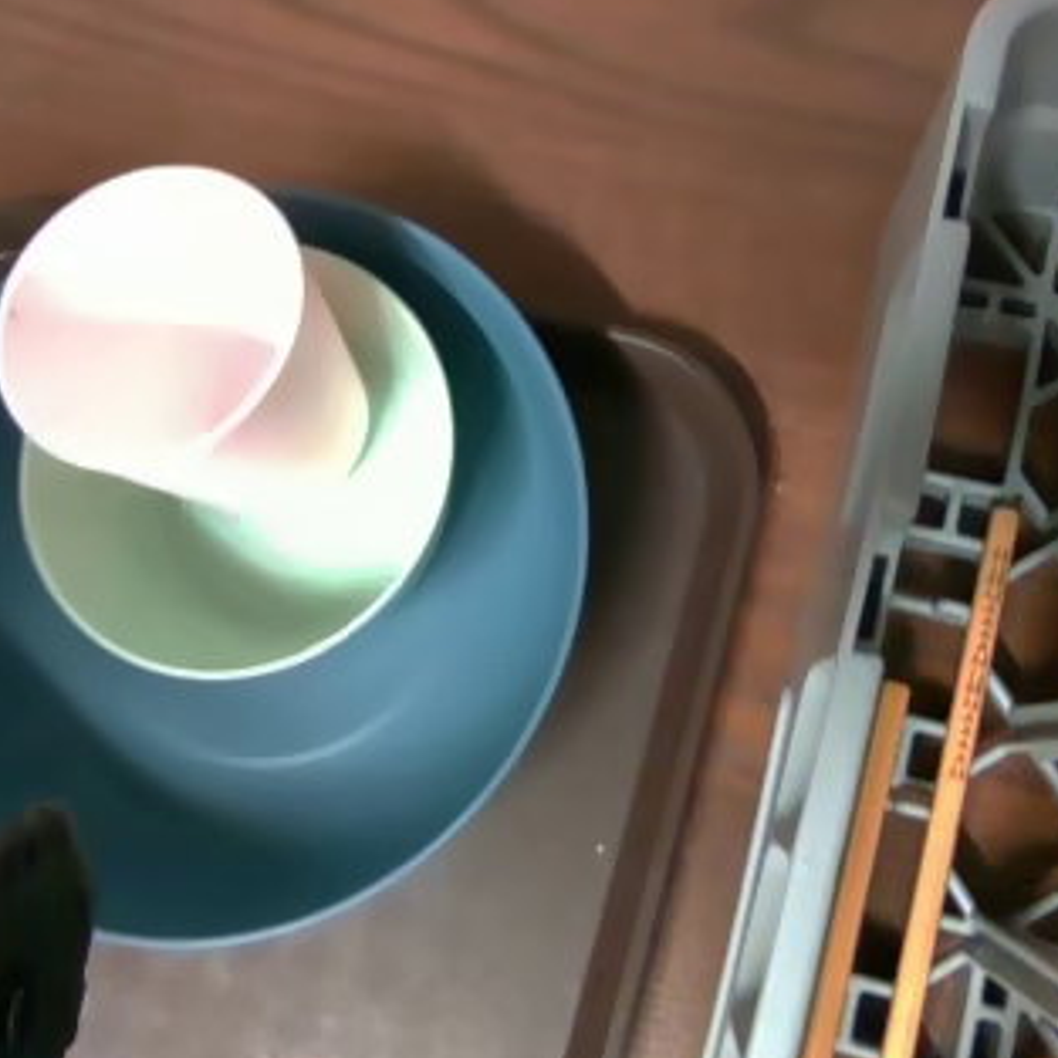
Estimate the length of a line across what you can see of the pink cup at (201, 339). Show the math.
Physical size ~ 7.5 cm
Edges: (21, 426), (313, 286)
Apparent size = sqrt((313 - 21)**2 + (426 - 286)**2) = 324 px
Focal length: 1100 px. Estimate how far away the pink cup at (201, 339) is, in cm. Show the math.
Depth = focal length * physical size / apparent size = 1100 * 7.5 / 324 = 25.5 cm
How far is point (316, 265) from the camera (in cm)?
29.9
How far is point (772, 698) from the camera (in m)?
0.31
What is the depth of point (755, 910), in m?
0.24
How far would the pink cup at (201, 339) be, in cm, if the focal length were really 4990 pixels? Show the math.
Depth = focal length * physical size / apparent size = 4990 * 7.5 / 324 = 115.5 cm
